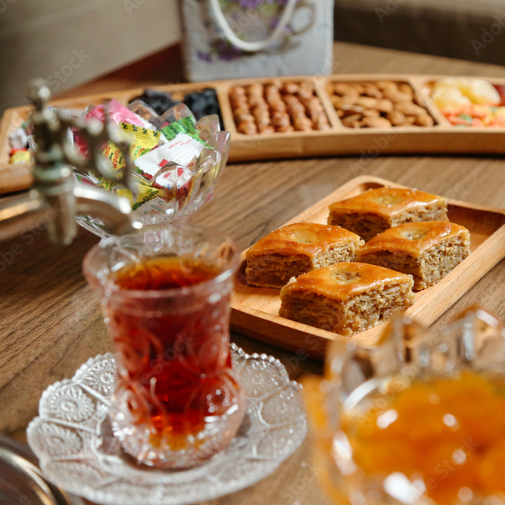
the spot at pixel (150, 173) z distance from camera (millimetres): 584
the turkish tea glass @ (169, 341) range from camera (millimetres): 432
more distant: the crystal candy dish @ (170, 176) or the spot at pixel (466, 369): crystal candy dish @ (170, 176)
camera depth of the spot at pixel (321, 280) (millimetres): 531
